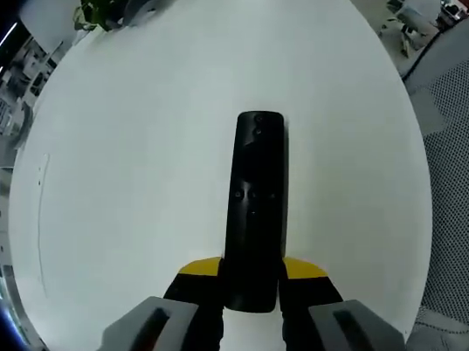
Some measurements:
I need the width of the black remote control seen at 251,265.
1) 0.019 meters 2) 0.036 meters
2
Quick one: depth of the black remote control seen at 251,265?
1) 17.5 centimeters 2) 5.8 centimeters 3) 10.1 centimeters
3
